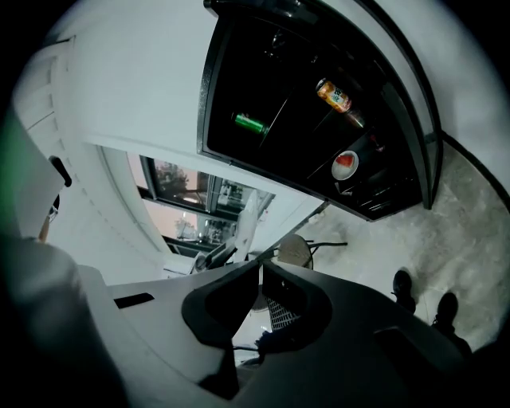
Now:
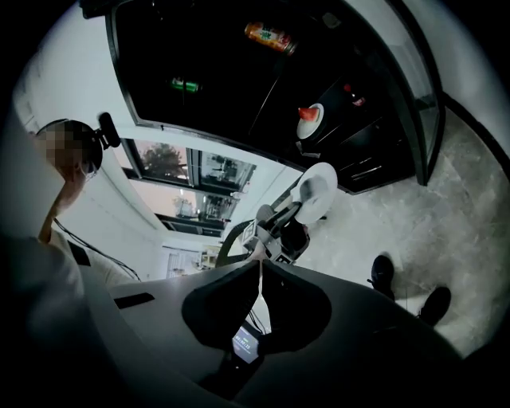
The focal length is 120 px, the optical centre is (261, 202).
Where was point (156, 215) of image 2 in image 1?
[163, 237]
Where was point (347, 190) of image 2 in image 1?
[367, 219]
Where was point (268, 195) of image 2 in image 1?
[287, 223]
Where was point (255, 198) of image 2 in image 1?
[274, 225]
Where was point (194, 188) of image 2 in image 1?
[209, 213]
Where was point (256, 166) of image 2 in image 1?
[275, 196]
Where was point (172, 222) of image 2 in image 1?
[177, 245]
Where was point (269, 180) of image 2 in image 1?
[291, 209]
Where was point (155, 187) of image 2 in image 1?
[167, 209]
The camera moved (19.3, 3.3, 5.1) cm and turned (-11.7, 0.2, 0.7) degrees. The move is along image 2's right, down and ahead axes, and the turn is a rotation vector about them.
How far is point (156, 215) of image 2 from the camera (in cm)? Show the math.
In image 1: (163, 237)
Lens distortion: too large to triangulate
Estimated depth ~ 221.3 cm
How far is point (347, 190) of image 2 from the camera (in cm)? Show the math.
In image 1: (367, 219)
Lens distortion: too large to triangulate
Estimated depth ~ 53.8 cm
